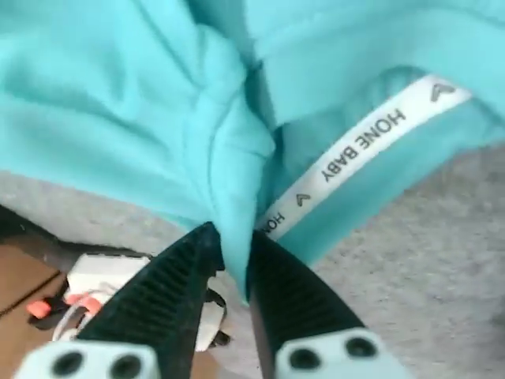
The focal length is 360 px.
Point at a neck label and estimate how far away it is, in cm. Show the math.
Position in the image: (355, 151)
Edge pixels: (257, 224), (450, 83)
Size in pixels = sqrt((450 - 257)**2 + (224 - 83)**2) = 239 px
Actual size ~ 7.5 cm
Depth = focal length * actual size / size in pixels = 360 * 7.5 / 239 = 11.3 cm
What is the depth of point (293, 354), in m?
0.075
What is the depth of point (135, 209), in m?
0.180
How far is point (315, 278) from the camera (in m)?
0.101
